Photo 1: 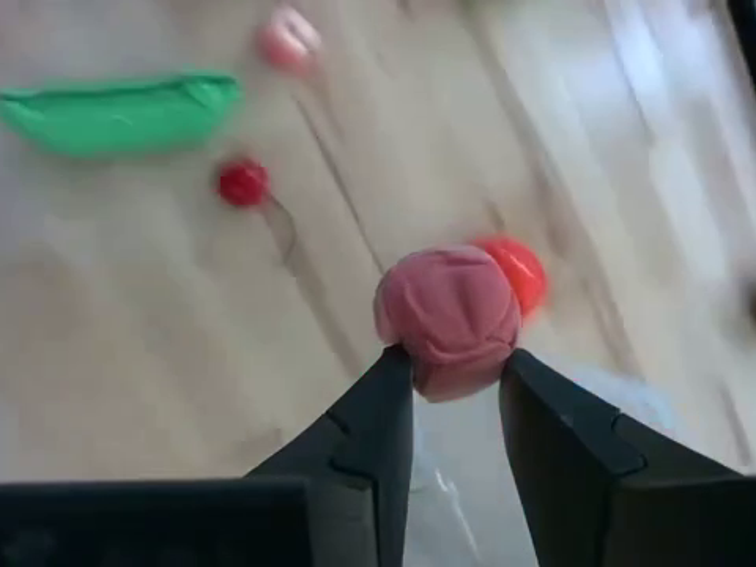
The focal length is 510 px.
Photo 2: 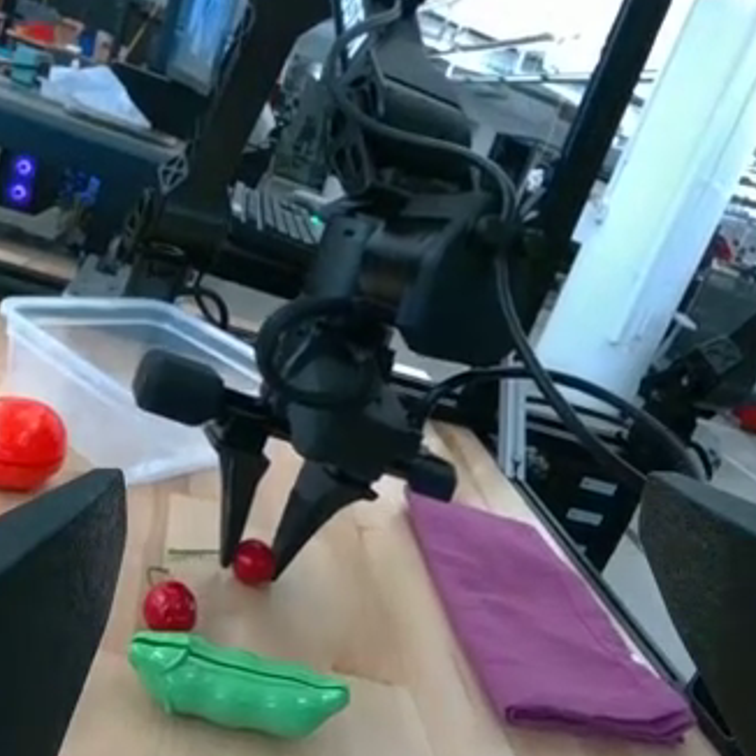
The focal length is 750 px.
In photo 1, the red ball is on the left.
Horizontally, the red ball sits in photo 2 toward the left.
